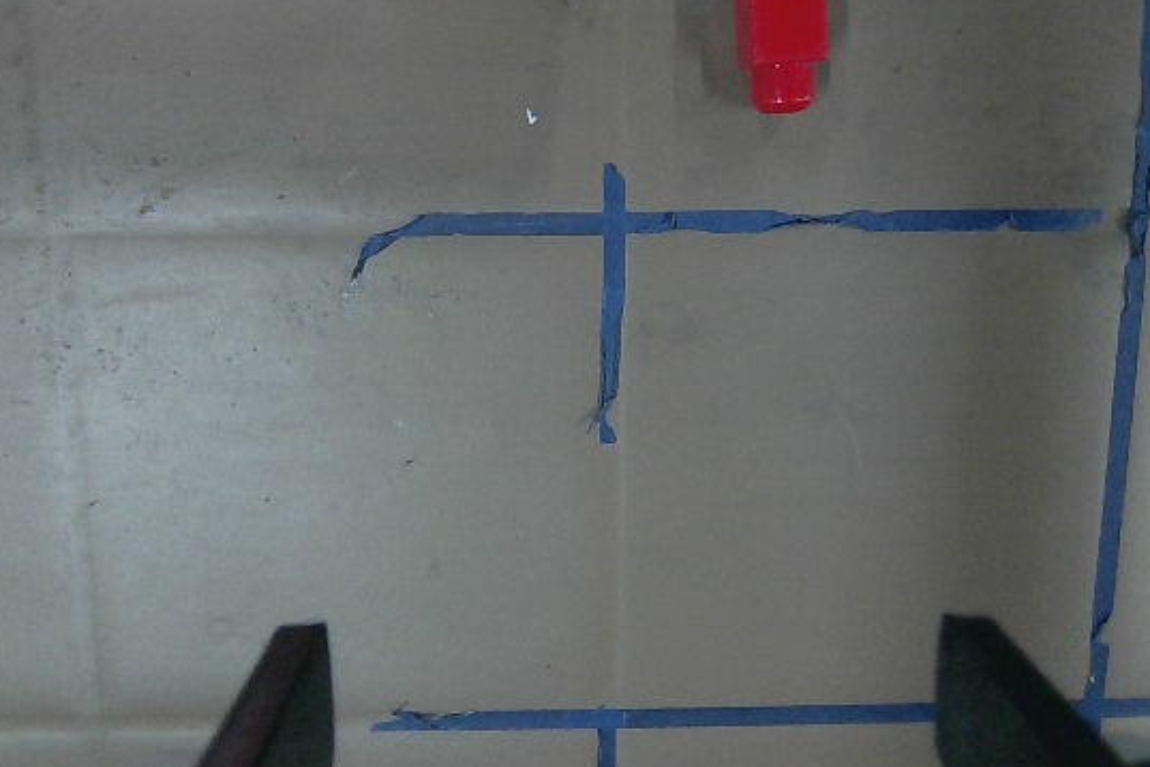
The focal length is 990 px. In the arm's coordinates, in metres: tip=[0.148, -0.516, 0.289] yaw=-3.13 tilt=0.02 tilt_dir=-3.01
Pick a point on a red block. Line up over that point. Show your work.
Red block: pixel (780, 3)
Where the gripper would land: (574, 351)
Offset right in the image ≈ 0.085 m
Offset up in the image ≈ 0.149 m
Image right, in the arm's axes = (cos(yaw), sin(yaw)) = (cos(-3.13), sin(-3.13)) = (-1.000, -0.012)
Image up, in the arm's axes = (-sin(yaw), cos(yaw)) = (0.012, -1.000)
Move = offset right · image right + offset up · image up = 0.085 · (-1.000, -0.012) + 0.149 · (0.012, -1.000) = (-0.083, -0.150) m
Goal = tip + move = (0.148, -0.516) + (-0.083, -0.150) = (0.065, -0.666) m
Length of the move = √((-0.083)² + (-0.150)²) = 0.171 m
Lined up already (within 0.02 m)? 0.171 ≥ 0.02, so no
